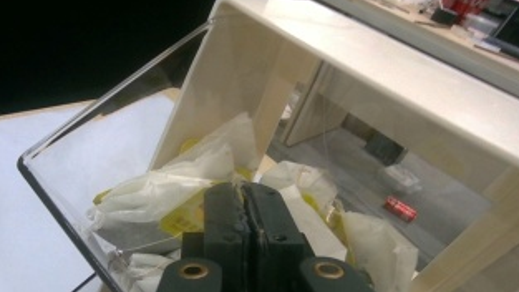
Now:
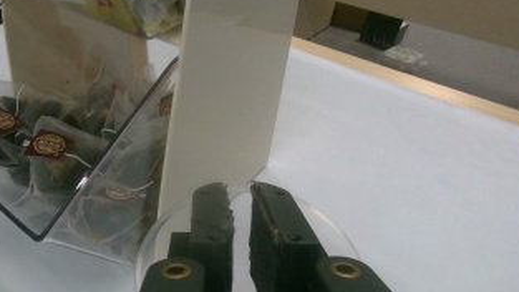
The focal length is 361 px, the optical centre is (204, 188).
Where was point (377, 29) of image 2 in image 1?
[382, 142]
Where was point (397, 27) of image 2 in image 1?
[400, 148]
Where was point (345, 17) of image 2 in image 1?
[355, 125]
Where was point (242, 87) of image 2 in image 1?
out of view
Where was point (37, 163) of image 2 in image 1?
out of view
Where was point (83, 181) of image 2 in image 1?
out of view
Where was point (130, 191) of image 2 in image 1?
out of view
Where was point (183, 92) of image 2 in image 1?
out of view
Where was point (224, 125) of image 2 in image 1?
out of view
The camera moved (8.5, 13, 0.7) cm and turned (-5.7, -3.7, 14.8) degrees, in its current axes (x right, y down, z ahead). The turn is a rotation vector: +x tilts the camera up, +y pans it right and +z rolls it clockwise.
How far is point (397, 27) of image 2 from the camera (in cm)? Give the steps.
Same point in image 1: (400, 148)
Lens distortion: small
Without the rotation = (400, 148) rotated by (5.7, 3.7, -14.8) degrees = (413, 54)
Parallax in y = 54 − 27 = 27 px
Pixels from centre = 54 − 188 = -134 px
Depth = (focal length × move down − pixels from centre × move ahead) ÷ parallax = (361 × 13 − (-134) × 0.7) ÷ 27 = (4693 − (-93.8)) ÷ 27 = 4786.8 ÷ 27 = 177.3 cm
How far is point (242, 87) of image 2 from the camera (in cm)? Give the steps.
Same point in image 1: out of view, so can't triangulate
Depth by eye ≈ 18.9 cm
